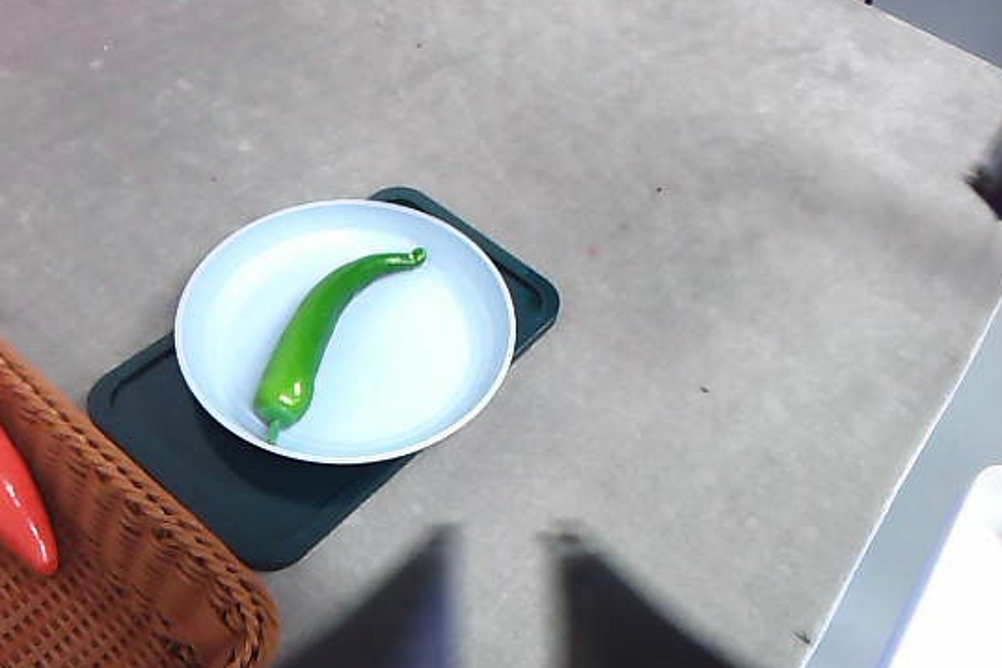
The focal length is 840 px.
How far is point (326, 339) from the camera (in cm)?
51.8
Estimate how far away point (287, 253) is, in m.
0.570
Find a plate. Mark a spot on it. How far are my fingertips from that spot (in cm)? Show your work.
Where the fingertips would meet: pixel (512, 582), depth ≈ 12.3 cm
Plate: pixel (419, 350), depth ≈ 53.7 cm
Forward = object depth - fingertip depth = 53.7 - 12.3 = 41.4 cm
Right of the fingertips ≈ -5.6 cm
Down from the fingertips ≈ -4.8 cm
Straight-line distance = √(forward² + right² + down²) = √(41.4² + (-5.6)² + (-4.8)²) = 42.1 cm
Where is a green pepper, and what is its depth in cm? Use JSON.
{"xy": [282, 400], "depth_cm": 47.8}
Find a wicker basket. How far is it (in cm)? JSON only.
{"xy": [149, 620], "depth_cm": 41.6}
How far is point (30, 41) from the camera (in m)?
0.667
